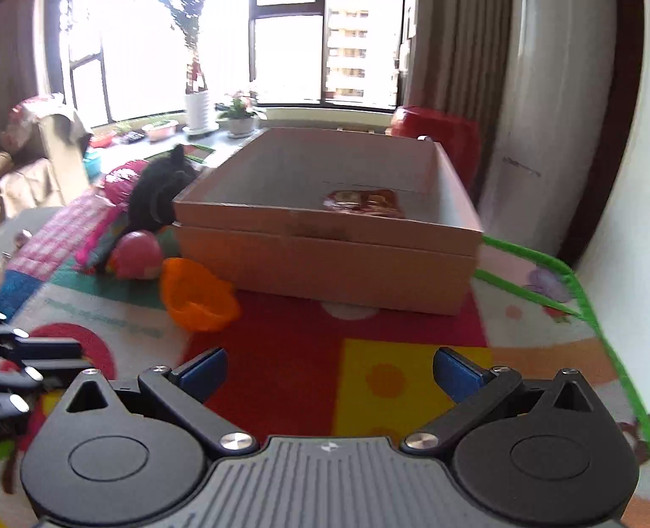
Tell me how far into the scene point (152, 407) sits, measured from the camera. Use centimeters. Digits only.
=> 7.2
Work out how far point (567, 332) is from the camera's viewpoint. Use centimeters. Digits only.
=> 18.1
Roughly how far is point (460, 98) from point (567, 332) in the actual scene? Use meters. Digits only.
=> 0.979
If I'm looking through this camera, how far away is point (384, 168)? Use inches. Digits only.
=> 13.5
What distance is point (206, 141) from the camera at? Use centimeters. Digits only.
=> 243.3
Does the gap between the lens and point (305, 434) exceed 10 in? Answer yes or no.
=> No
